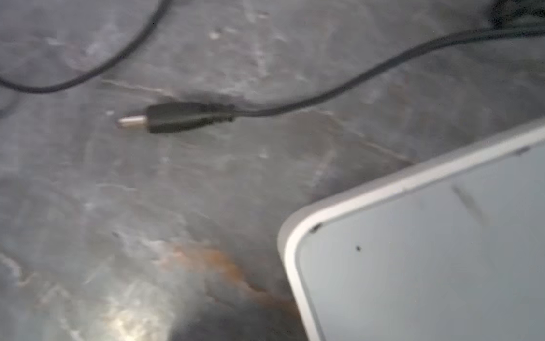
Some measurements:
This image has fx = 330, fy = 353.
Input: Is the loose plug at (177, 116) nearer than 5 cm to the camera or not?
A: Yes B: No
Output: B: No
Input: How far into the scene is the point at (482, 273), counting from the camera?
A: 4.7 cm B: 10.0 cm C: 21.0 cm
Output: B: 10.0 cm
Input: What distance separates the point at (127, 251) from the camera?
A: 17.2 cm B: 31.2 cm C: 9.5 cm
Output: C: 9.5 cm
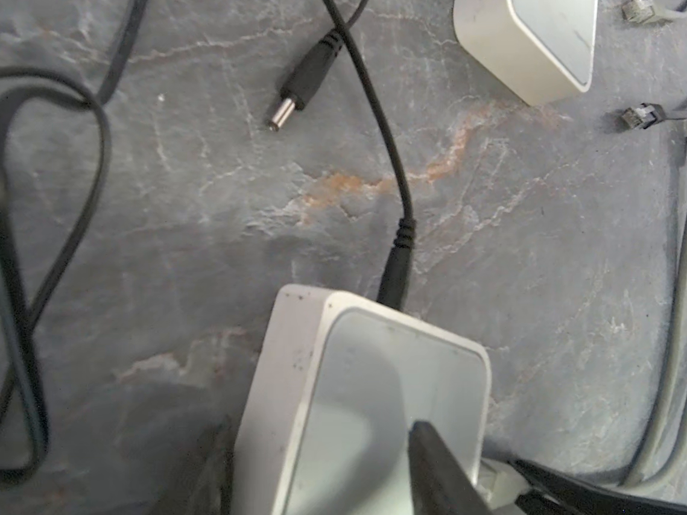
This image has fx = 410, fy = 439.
Input: Is the loose barrel plug at (300, 87) nearer than 8.3 cm to the camera or not?
A: No B: Yes
Output: A: No
Input: How far into the scene is the switch at (370, 413), counting from the camera?
A: 15.4 cm B: 9.3 cm
Output: B: 9.3 cm
Input: What distance separates the point at (222, 330) from the camera?
A: 15.5 cm B: 10.1 cm
Output: B: 10.1 cm
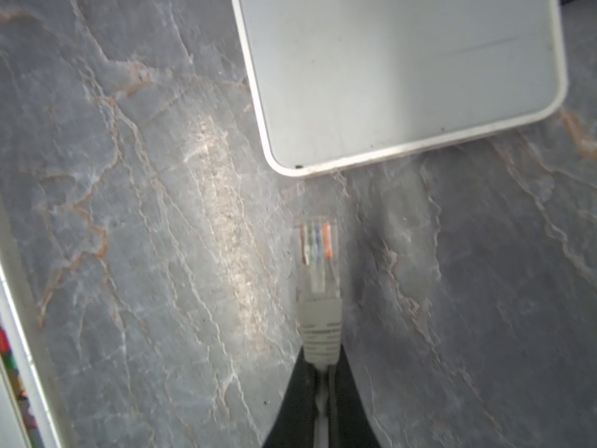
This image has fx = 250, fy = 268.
Input: Is the switch at (403, 77) nearer than 3.8 cm to the camera or not?
A: Yes B: No
Output: B: No
Input: How far into the scene is the table at (131, 252), counting from the camera?
A: 4.2 cm B: 12.5 cm C: 2.5 cm D: 7.3 cm
Output: B: 12.5 cm
Input: What distance separates the point at (550, 140) from the camera?
A: 19.5 cm B: 9.5 cm
Output: B: 9.5 cm
